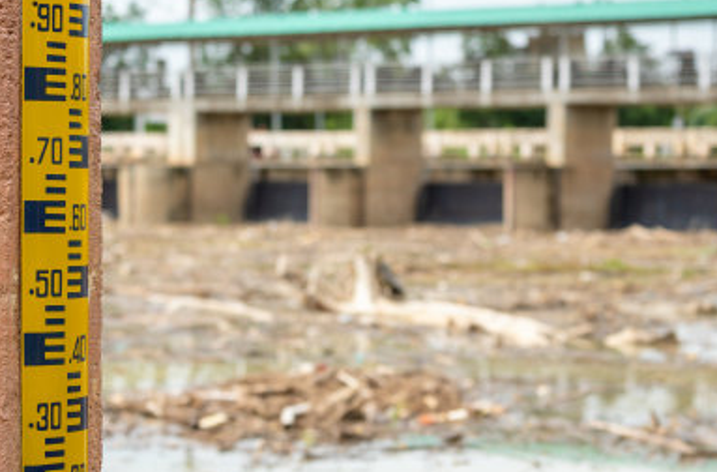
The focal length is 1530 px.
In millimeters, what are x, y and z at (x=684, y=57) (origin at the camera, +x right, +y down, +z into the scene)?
(8534, -4686, 40351)

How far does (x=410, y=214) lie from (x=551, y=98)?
5.05 m

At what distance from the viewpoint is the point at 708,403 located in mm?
12780

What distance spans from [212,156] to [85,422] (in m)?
43.0

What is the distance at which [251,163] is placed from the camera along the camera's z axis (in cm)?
4726

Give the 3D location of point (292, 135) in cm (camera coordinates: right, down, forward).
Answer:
(-255, -389, 5954)

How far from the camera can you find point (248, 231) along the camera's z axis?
40.2 m

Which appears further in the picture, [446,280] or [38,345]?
[446,280]

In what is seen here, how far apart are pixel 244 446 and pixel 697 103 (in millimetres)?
31337

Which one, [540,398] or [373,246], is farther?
[373,246]

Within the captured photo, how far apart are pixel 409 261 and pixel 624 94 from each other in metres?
12.6

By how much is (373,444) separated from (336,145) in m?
46.5

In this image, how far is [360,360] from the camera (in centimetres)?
1536

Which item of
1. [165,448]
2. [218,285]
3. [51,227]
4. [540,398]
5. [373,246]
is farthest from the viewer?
[373,246]

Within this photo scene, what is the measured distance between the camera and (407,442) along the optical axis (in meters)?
10.9

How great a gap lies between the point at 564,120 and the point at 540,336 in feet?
78.7

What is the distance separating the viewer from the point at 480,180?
42.6m

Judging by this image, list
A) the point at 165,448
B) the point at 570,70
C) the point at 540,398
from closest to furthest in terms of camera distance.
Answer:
1. the point at 165,448
2. the point at 540,398
3. the point at 570,70

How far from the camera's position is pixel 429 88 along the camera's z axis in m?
42.7

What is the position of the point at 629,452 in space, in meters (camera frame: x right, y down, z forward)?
(1.87, 1.49, 10.62)

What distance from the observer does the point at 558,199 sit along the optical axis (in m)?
39.2

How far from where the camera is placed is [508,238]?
3659 cm

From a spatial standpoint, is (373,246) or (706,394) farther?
(373,246)
